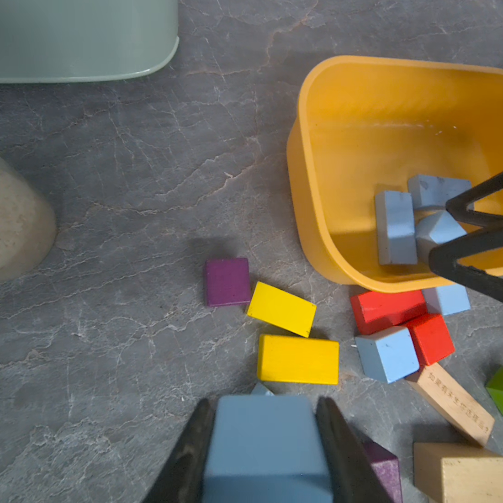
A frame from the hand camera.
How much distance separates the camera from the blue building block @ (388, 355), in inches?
approx. 8.8in
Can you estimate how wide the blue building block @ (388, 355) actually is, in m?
approx. 0.040m
